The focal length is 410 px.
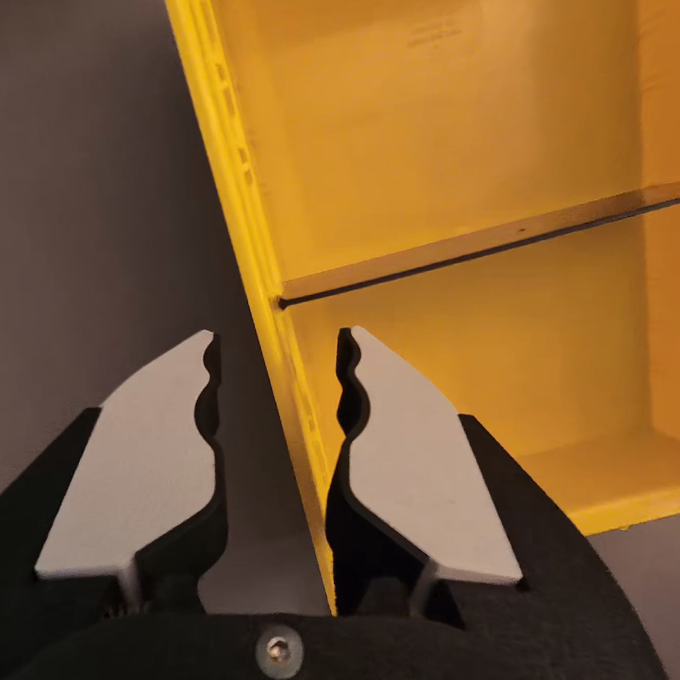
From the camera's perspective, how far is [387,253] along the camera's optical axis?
21.2 cm

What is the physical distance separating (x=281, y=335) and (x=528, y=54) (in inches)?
6.86

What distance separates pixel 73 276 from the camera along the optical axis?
0.631ft

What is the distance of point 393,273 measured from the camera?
0.174 meters

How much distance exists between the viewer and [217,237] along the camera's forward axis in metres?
0.202

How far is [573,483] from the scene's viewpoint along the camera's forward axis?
226mm

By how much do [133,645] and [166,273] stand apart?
0.600ft

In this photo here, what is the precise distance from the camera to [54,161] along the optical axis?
18.2 cm

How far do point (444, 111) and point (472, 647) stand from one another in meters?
0.210

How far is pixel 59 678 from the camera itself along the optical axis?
0.040 metres

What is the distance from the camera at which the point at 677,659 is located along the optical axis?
309mm

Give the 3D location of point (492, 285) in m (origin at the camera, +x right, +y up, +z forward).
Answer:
(0.076, 0.027, 0.230)

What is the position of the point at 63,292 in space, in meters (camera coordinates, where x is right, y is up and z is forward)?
(-0.141, 0.024, 0.193)

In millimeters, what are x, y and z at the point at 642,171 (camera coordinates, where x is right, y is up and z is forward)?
(141, 80, 225)

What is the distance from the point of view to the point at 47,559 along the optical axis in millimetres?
55
